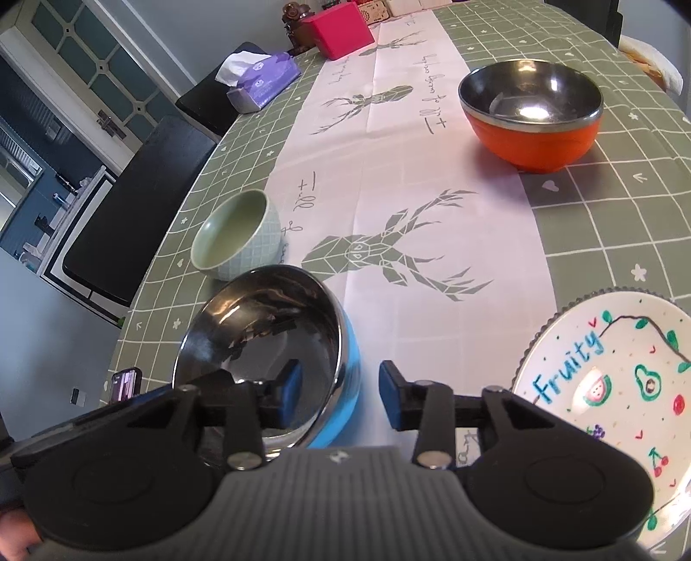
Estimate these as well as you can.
**Question:** Guess how far the orange steel-lined bowl located at [531, 111] is from the lens.
**Answer:** 8.8 inches

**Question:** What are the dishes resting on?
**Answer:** A table with a patterned tablecloth

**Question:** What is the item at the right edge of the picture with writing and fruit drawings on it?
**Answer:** A decorated plate

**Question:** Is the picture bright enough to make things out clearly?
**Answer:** Yes, the scene is well lit and the dishes are easy to see.

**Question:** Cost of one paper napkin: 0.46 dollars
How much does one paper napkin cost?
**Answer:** 0.46 dollars

